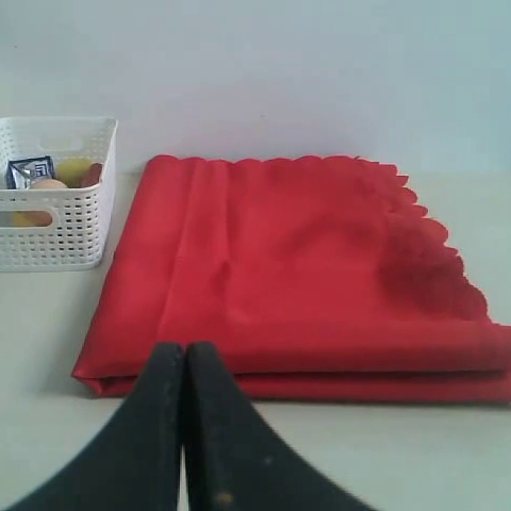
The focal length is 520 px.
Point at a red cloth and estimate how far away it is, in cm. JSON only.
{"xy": [300, 265], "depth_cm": 48.6}
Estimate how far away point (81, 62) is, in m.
0.64
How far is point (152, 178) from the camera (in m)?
0.65
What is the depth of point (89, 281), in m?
0.49
